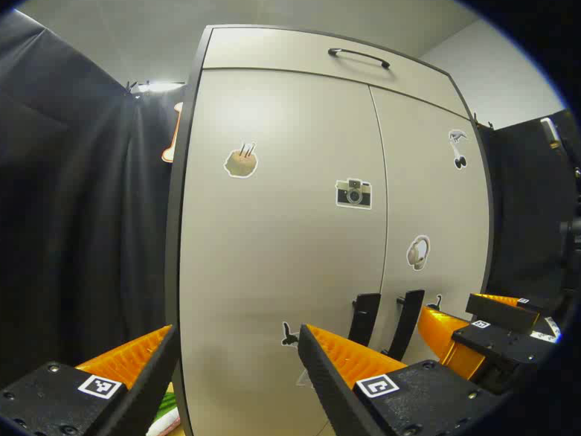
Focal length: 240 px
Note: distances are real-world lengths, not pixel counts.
Input: How much is the distance from the spot at pixel [373, 161] to the spot at pixel [131, 197]?
Output: Around 75.4 cm.
Input: What's the camera's distance to the spot at pixel [408, 177]?
Output: Around 31.3 cm.
Input: how far away is the spot at pixel [231, 114] from the spot at pixel [352, 284]
Output: Around 28.2 cm.
Input: Which one's nearer, the spot at pixel [352, 284] or the spot at pixel [131, 197]?
Output: The spot at pixel [352, 284].
Input: Can you tell how far the spot at pixel [374, 320] is from the camera?
Output: Around 24.5 cm.
Input: How much distance separates the camera from the spot at pixel [107, 86]?
Output: Around 49.9 cm.
Input: What's the spatial distance between the spot at pixel [374, 320] and the spot at pixel [107, 86]?
Output: Around 97.4 cm.
Input: Estimate the camera's range to the spot at pixel [373, 161].
Output: Around 30.0 cm.
